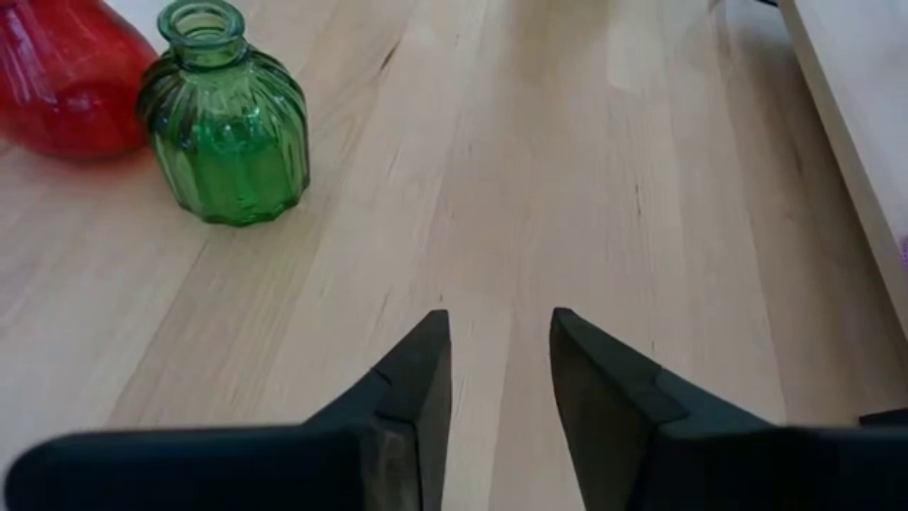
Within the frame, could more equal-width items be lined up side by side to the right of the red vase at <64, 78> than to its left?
Yes.
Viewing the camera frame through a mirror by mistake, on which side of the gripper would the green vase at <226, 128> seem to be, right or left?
Right.
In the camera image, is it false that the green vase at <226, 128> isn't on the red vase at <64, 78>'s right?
Yes.
